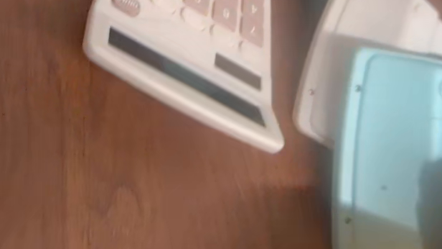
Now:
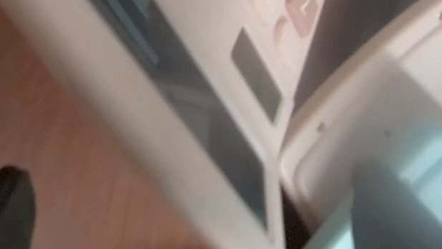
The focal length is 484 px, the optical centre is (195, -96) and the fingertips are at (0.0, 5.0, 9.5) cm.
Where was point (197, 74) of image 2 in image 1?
[202, 78]
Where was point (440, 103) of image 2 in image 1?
[367, 38]
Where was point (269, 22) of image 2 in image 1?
[232, 45]
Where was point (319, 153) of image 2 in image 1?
[319, 106]
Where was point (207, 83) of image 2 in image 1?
[209, 81]
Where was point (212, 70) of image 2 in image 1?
[208, 74]
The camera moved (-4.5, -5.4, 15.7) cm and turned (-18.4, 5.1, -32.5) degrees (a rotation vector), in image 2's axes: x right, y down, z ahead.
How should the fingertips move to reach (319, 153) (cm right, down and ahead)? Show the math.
Match in image 1: (319, 106)
Lens distortion: small
With the camera's turn undone = (319, 106) rotated by (18.4, -5.1, 32.5) degrees = (193, -34)
Disparity in y = -34 - 153 = -187 px
Pixels from centre = -34 - (-96) = 62 px
Depth = (focal length * move down - pixels from centre * move ahead) / disparity = (484 * (-5.4) - 62 * 15.7) / (-187) = (-2613.6 - 973.4) / (-187) = -3587 / (-187) = 19.2 cm
Right of the camera ~ 4.9 cm
Down from the camera ~ 9.2 cm
From the fingertips = (right, down, depth) - fingertips = (4.9, 9.2, 19.2) - (0.0, 5.0, 9.5) = (4.9, 4.2, 9.7) cm
Is that point where the fingertips would close? no
